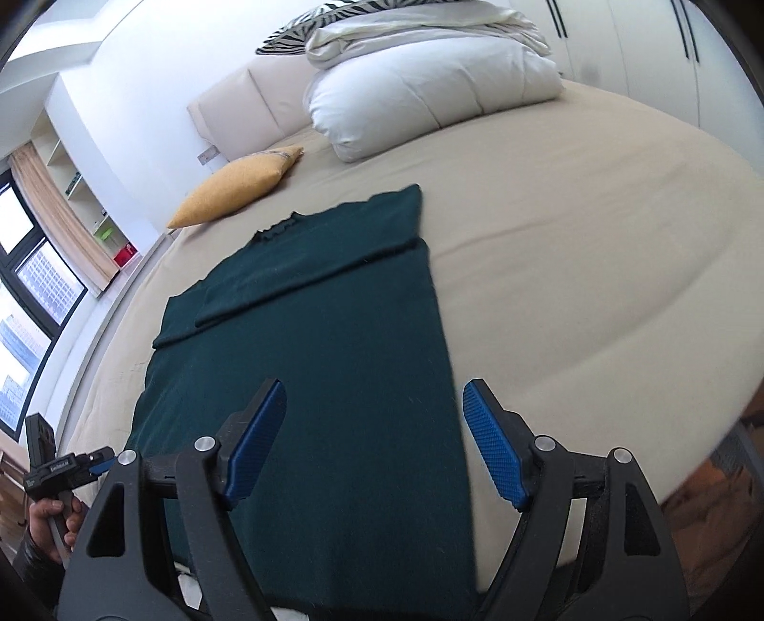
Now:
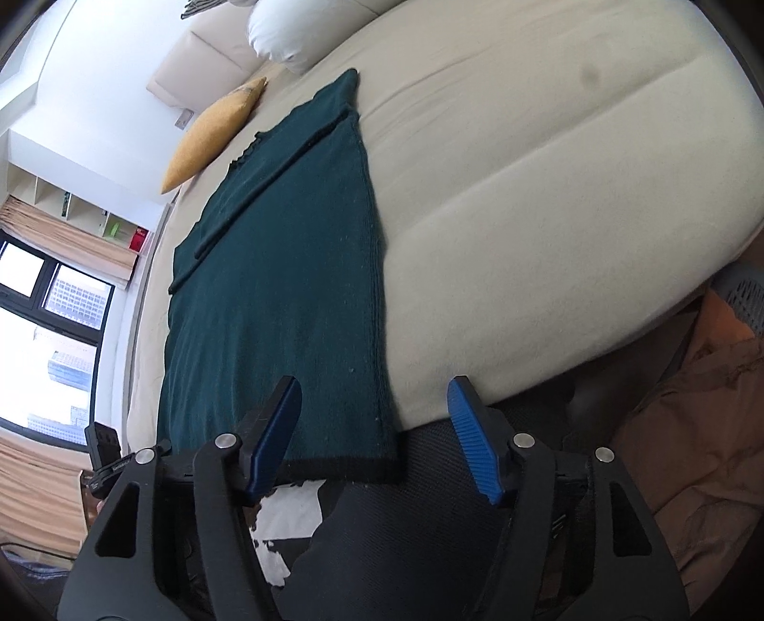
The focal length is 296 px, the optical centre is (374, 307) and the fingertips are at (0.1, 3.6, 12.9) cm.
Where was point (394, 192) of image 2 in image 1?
[472, 363]
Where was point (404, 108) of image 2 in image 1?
[484, 265]
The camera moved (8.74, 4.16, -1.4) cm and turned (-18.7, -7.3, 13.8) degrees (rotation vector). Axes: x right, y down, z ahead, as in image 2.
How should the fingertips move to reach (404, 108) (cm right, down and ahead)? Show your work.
Same point in image 1: (484, 265)
Lens distortion: significant, but it mostly cancels in the depth
Corrected for the turn = (484, 265) rotated by (18.7, 7.3, -13.8) degrees = (518, 115)
Disparity in x = 518 - 404 = 114 px
Pixels from centre = 518 - 374 = 144 px
Depth = (focal length × move right - pixels from centre × move ahead) / disparity = (296 × 8.74 - 144 × (-1.4)) / 114 = (2587.04 - (-201.6)) / 114 = 2788.64 / 114 = 24.5 cm
Right of the camera ≈ 3.0 cm
Down from the camera ≈ -19.8 cm
Offset = (right, down, depth) - fingertips = (3.0, -19.8, 24.5) - (0.1, 3.6, 12.9) = (2.9, -23.4, 11.6) cm
Between the fingers? no
